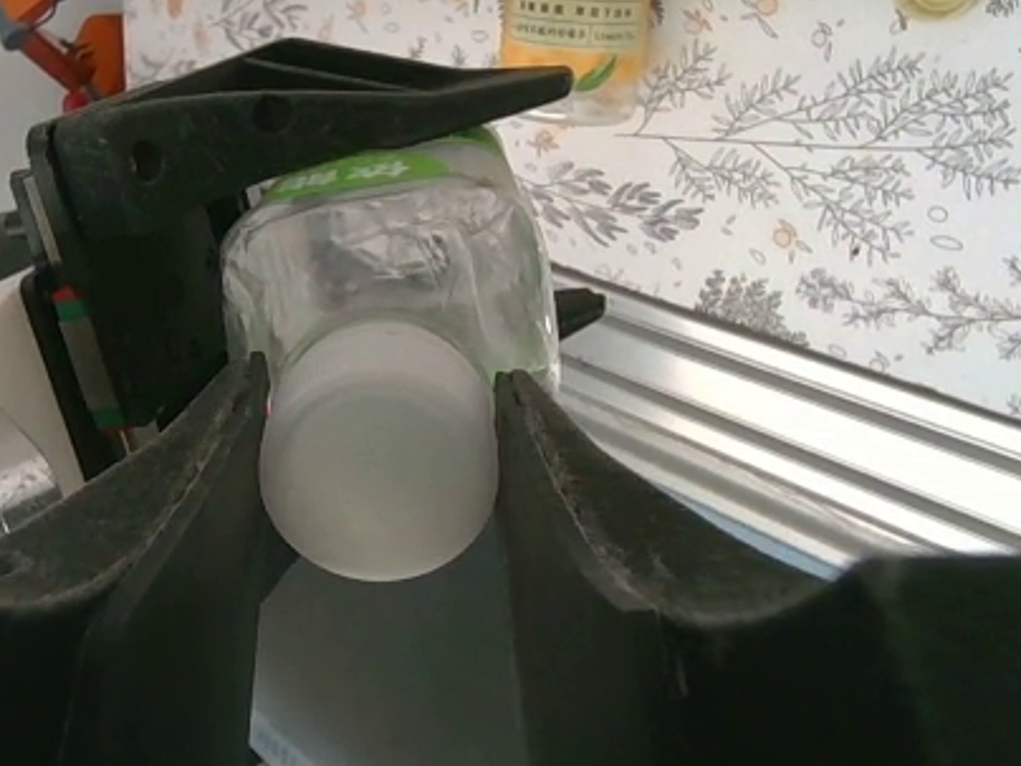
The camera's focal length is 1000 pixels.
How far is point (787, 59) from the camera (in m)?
0.404
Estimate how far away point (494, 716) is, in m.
0.613
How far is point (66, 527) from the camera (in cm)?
8.4
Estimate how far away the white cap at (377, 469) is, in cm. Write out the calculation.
Actual span ≈ 3.6 cm
Endpoints: (377, 319), (377, 580)
Apparent span = 580 − 319 = 261 px
Depth = focal length × actual span / apparent span = 1000 × 3.6 / 261 = 13.8 cm
